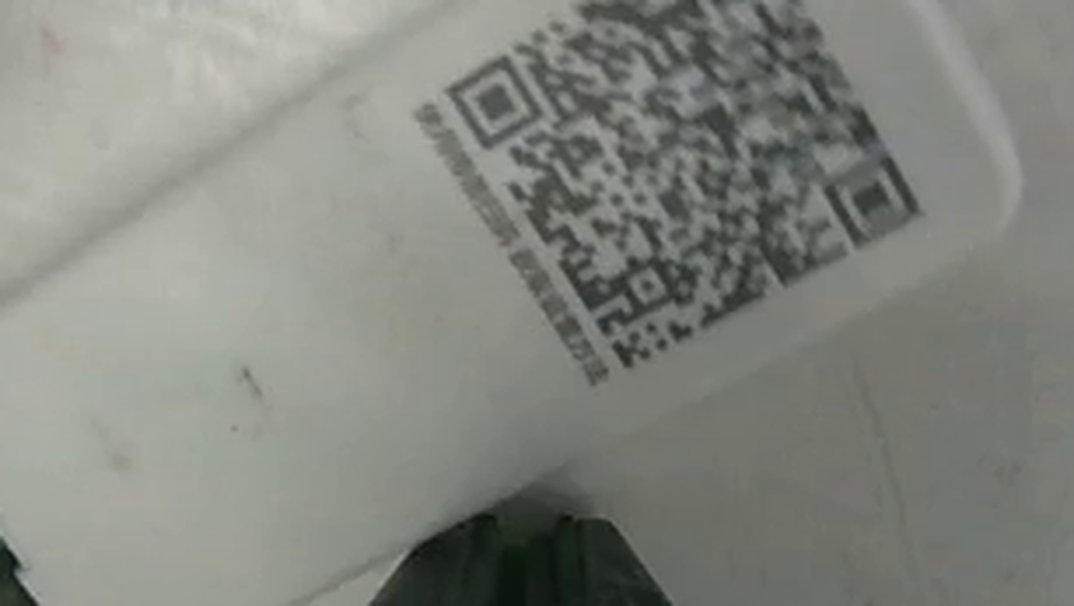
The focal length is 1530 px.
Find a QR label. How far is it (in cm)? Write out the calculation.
Pixel: (659, 145)
Edges: (508, 253), (835, 56)
Apparent size = sqrt((835 - 508)^2 + (253 - 56)^2) = 382 px
True size: about 3.3 cm
Depth = focal length * true size / apparent size = 1530 * 3.3 / 382 = 13.2 cm
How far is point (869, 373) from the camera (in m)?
0.137
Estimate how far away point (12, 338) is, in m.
0.147
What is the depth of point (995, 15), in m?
0.122
